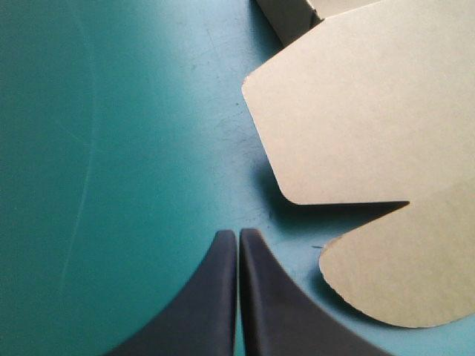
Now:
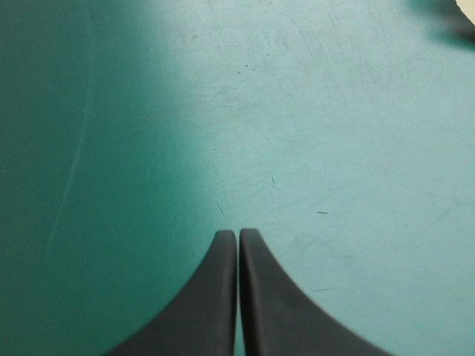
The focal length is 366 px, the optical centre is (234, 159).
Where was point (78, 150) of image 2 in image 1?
[85, 186]
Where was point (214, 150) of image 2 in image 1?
[214, 185]
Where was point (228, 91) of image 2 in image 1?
[226, 124]
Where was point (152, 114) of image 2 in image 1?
[155, 148]
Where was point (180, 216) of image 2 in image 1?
[183, 252]
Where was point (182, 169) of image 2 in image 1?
[184, 204]
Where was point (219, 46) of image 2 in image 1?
[217, 76]
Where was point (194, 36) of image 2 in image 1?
[194, 66]
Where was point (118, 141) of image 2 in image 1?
[123, 176]
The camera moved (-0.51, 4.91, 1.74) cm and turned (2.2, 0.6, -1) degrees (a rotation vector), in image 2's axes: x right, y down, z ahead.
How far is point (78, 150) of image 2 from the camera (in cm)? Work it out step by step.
In image 1: (85, 186)
Lens distortion: small
Corrected for the turn = (85, 186) rotated by (-2.2, -0.6, 1) degrees = (79, 198)
Shift in y = 198 - 150 = 48 px
Pixels from centre = 198 - 159 = 39 px
Depth = (focal length × move down - pixels from centre × move ahead) / shift = (366 × 4.91 - 39 × 1.74) / 48 = (1797.06 - 67.86) / 48 = 1729.2 / 48 = 36.0 cm
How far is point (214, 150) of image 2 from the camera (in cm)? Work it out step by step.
In image 1: (214, 185)
Lens distortion: small
Corrected for the turn = (214, 185) rotated by (-2.2, -0.6, 1) degrees = (210, 199)
Shift in y = 199 - 150 = 49 px
Pixels from centre = 199 - 159 = 40 px
Depth = (focal length × move down - pixels from centre × move ahead) / shift = (366 × 4.91 - 40 × 1.74) / 49 = (1797.06 - 69.6) / 49 = 1727.46 / 49 = 35.3 cm
